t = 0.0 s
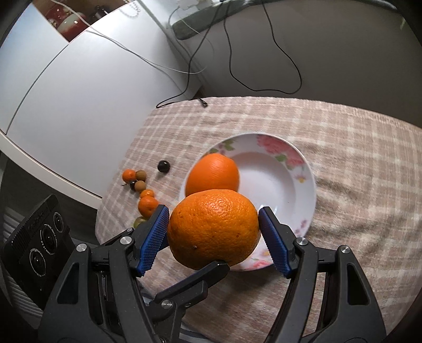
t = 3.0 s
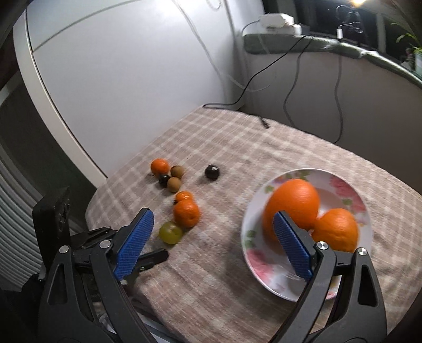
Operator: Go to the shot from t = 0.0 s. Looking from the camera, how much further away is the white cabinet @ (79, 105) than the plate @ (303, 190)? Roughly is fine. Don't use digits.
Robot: one hundred sixty-four millimetres
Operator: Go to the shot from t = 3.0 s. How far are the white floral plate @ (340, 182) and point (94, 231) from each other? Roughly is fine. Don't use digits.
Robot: three hundred seventy millimetres
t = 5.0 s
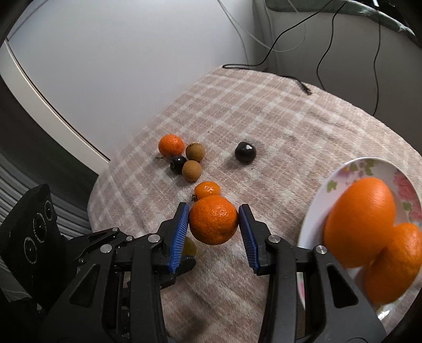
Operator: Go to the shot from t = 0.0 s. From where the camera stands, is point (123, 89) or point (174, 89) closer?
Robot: point (123, 89)
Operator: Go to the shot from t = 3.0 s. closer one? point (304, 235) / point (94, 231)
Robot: point (304, 235)
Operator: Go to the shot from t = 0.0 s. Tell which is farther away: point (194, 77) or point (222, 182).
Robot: point (194, 77)
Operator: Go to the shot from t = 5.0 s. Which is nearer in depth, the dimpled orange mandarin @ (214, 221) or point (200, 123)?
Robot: the dimpled orange mandarin @ (214, 221)
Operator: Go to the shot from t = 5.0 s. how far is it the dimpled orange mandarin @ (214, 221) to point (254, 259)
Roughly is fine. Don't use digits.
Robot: forty-four millimetres
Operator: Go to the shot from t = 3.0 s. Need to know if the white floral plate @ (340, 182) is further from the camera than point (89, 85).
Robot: no
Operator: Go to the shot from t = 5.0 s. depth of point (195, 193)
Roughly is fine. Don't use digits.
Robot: one hundred seventy-four millimetres
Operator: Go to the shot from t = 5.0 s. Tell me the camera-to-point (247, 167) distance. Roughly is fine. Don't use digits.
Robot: one hundred ninety-three millimetres
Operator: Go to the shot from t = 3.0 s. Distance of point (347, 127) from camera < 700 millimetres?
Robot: yes
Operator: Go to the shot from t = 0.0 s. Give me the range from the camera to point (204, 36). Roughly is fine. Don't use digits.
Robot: four hundred nineteen millimetres
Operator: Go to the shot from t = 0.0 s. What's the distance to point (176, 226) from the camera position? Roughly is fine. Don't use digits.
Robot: one hundred one millimetres
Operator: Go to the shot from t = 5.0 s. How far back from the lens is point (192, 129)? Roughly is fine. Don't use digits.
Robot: two hundred fifty-seven millimetres
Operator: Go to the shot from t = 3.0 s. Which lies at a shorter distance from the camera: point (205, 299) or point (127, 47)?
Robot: point (205, 299)
